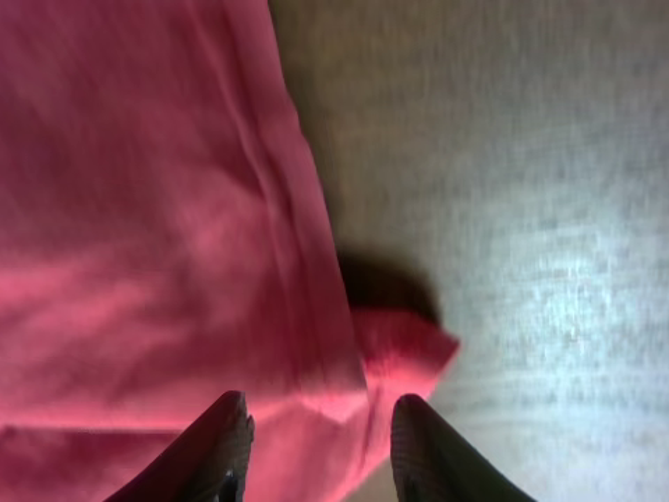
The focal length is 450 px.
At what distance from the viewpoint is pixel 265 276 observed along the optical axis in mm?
112

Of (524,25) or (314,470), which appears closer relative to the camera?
(524,25)

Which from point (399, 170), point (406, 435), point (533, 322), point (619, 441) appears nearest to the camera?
point (406, 435)

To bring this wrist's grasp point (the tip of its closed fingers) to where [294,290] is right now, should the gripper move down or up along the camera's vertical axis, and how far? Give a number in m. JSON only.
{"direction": "up", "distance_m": 0.025}

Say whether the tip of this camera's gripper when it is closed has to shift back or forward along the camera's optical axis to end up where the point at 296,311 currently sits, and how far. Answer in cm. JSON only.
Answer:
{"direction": "forward", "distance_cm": 2.0}

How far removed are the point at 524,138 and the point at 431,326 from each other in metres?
0.05

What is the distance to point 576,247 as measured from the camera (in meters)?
0.11

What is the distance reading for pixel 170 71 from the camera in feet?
0.31

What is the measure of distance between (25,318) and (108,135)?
54 mm

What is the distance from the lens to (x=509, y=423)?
0.480ft

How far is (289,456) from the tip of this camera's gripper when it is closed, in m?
0.05

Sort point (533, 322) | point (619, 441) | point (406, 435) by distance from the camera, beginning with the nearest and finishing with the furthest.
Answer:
point (406, 435)
point (533, 322)
point (619, 441)

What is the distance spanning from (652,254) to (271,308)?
0.10 meters

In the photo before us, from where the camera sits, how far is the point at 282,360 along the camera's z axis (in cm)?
11.7

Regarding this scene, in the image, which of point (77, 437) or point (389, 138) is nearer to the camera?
point (389, 138)

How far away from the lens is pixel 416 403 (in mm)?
86

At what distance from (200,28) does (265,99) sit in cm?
1.9

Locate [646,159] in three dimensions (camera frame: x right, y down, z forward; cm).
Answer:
(6.9, -2.0, 10.1)

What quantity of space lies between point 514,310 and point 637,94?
2.29 inches

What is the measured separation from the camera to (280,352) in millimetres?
117

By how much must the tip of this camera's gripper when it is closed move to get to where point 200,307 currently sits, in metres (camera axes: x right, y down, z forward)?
(-0.031, -0.020, 0.019)

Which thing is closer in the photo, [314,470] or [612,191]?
[612,191]

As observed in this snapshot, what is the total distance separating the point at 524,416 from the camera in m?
0.14

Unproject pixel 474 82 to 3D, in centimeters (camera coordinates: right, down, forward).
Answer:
(2.9, -3.5, 9.5)

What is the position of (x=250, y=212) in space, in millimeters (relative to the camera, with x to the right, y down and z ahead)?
(-20, -9, 106)

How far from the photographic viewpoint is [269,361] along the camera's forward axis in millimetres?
118
